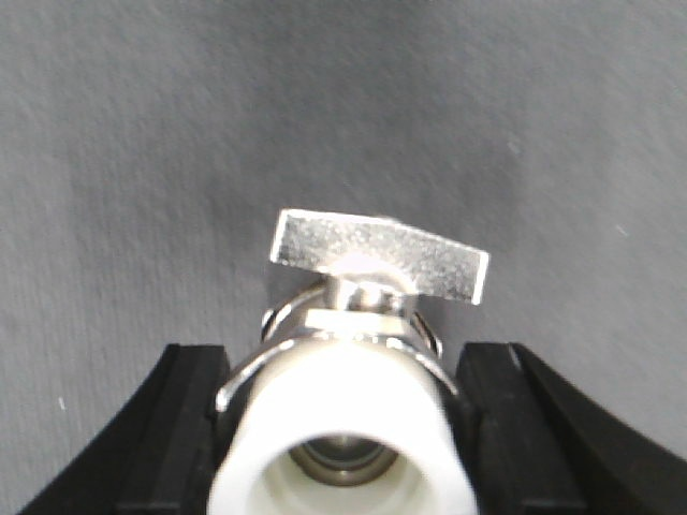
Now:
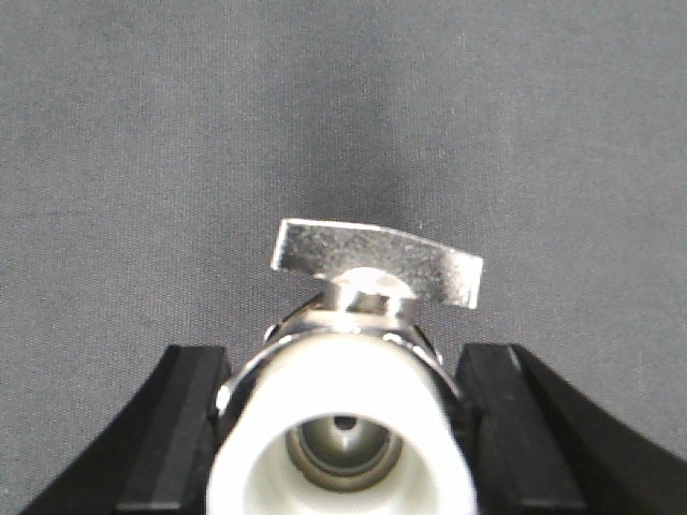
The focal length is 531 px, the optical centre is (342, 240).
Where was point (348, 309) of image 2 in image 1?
moved
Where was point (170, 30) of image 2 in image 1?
out of view
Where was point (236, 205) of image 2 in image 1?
[148, 105]
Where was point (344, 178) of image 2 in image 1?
[352, 48]
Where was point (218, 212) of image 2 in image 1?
[114, 120]
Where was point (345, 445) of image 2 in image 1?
moved
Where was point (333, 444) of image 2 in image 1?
moved
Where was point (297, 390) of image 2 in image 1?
moved
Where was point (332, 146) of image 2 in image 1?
out of view
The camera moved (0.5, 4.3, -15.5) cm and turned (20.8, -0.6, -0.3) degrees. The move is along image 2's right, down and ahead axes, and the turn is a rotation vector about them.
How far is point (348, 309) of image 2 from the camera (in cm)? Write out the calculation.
Match in image 1: it moved, so can't triangulate
Depth: about 11.5 cm
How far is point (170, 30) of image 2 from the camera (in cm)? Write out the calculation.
Match in image 1: out of view, so can't triangulate
Depth: about 36.1 cm
